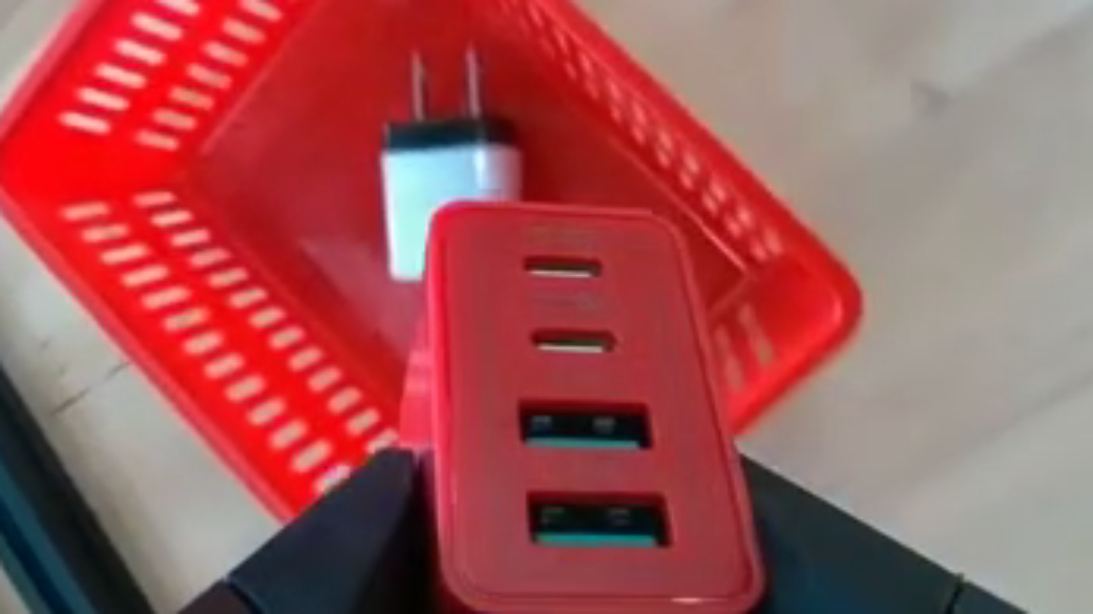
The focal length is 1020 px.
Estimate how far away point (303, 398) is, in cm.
24.0
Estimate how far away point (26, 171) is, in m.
0.23
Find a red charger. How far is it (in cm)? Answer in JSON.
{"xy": [600, 577], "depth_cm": 8.2}
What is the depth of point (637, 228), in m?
0.10
